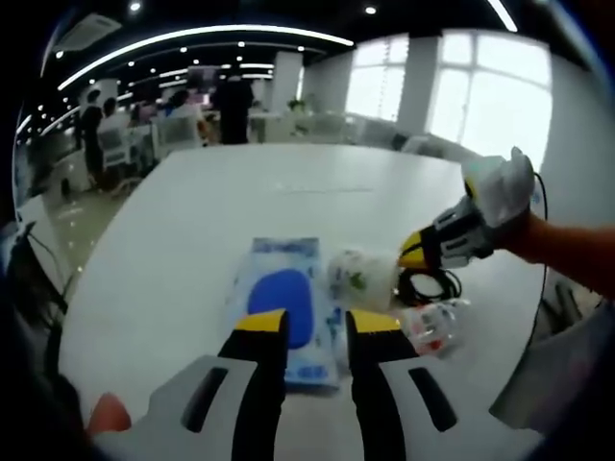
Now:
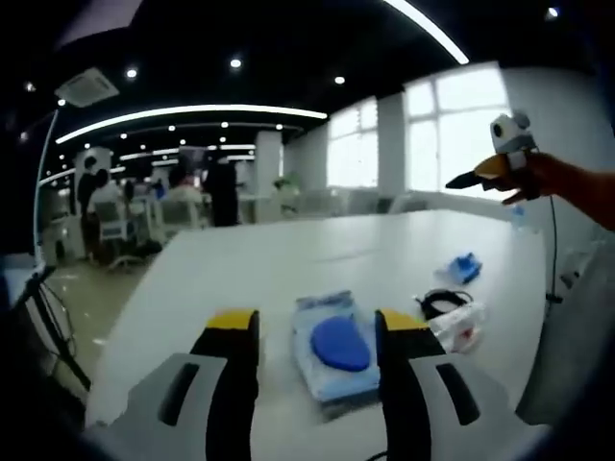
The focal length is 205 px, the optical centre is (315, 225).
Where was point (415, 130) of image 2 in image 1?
[446, 76]
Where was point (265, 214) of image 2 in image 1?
[273, 134]
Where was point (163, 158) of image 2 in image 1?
[176, 79]
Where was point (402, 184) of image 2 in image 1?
[421, 126]
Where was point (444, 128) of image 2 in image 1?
[477, 83]
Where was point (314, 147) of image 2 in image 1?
[336, 72]
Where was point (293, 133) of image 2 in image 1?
[315, 55]
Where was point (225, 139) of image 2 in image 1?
[241, 58]
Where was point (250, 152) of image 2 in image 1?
[268, 71]
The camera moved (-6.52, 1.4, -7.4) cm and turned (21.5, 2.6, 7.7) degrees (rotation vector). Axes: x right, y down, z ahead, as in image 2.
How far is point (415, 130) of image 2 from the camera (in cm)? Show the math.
Match in image 1: (446, 76)
Lens distortion: too large to triangulate
Estimated depth ≈ 261.5 cm
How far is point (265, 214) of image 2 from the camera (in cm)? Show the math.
Match in image 1: (273, 134)
Lens distortion: too large to triangulate
Estimated depth ≈ 317.3 cm
